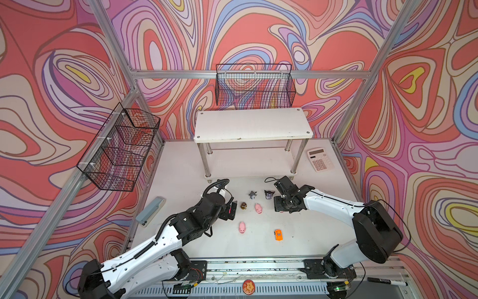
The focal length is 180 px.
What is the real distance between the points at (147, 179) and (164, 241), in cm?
70.8
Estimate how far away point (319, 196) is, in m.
0.588
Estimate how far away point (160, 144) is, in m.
1.259
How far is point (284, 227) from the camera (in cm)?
86.0
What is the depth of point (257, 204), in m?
0.925
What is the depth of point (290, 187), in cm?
71.3
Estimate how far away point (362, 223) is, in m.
0.441
